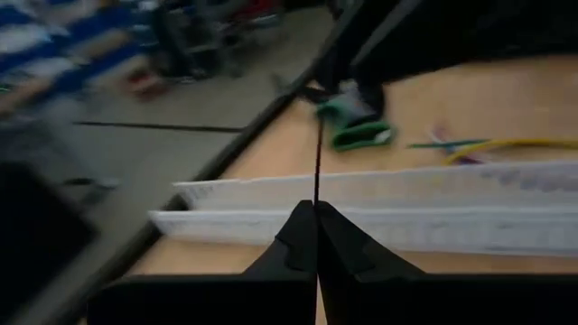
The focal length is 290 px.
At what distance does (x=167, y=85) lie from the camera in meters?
3.691

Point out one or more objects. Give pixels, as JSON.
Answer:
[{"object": "ziptie", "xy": [318, 153]}]

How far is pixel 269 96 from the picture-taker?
2.491 m

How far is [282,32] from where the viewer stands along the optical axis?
388.5 cm

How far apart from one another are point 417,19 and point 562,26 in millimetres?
55

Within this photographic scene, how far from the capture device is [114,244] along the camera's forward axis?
5.276ft

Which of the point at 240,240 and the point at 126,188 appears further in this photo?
the point at 126,188

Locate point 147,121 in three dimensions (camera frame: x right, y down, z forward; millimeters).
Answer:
(-1450, -443, 2949)

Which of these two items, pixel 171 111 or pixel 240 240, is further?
pixel 171 111

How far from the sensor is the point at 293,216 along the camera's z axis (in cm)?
9.2

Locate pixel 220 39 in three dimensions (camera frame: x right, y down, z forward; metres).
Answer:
(-0.754, -1.355, 3.134)

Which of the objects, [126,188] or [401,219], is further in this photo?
[126,188]

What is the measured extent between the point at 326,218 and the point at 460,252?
0.189 m

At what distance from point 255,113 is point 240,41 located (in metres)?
2.012

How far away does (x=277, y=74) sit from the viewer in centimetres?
282.0

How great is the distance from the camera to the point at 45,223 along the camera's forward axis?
4.911 ft

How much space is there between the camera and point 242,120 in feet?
7.539

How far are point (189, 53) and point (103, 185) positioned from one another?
1871 millimetres
